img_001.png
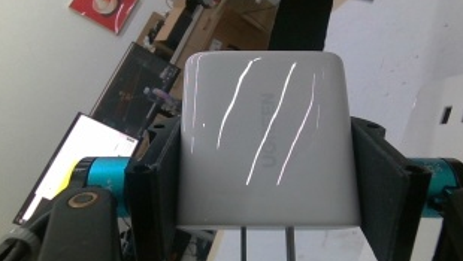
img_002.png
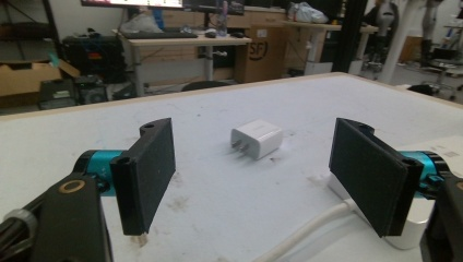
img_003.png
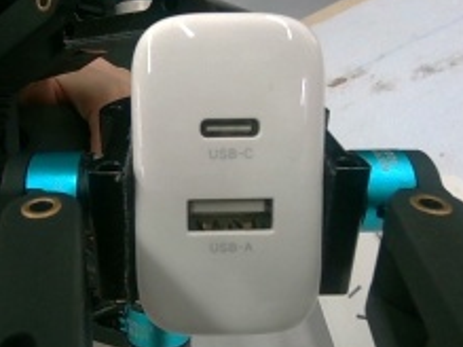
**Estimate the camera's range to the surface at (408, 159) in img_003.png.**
0.10 m or so.

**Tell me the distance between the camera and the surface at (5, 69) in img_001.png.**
Its depth is about 2.59 m.

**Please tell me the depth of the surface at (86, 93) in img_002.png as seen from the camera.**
The camera is 1.45 m from the surface at (86, 93) in img_002.png.

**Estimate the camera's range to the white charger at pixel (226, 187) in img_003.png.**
Roughly 0.09 m.

